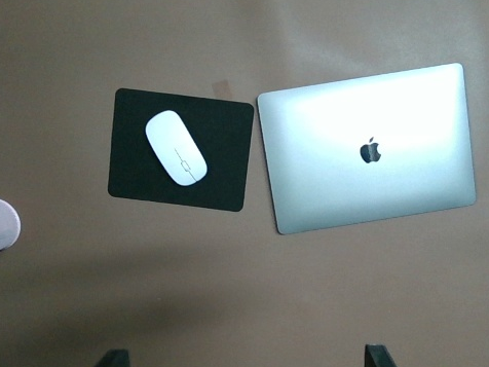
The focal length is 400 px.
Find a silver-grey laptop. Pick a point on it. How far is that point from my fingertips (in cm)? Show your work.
Where the fingertips would meet: pixel (249, 355), depth ≈ 16.4 cm
Silver-grey laptop: pixel (375, 148), depth ≈ 58.9 cm
Ahead = object depth - fingertip depth = 58.9 - 16.4 = 42.5 cm
Right of the fingertips ≈ 16.0 cm
Down from the fingertips ≈ -14.5 cm
Distance = sqrt(ahead^2 + right^2 + down^2) = sqrt(42.5^2 + 16.0^2 + (-14.5)^2) = 47.7 cm
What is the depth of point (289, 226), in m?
0.604
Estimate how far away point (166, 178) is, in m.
0.599
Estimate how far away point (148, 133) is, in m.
0.577
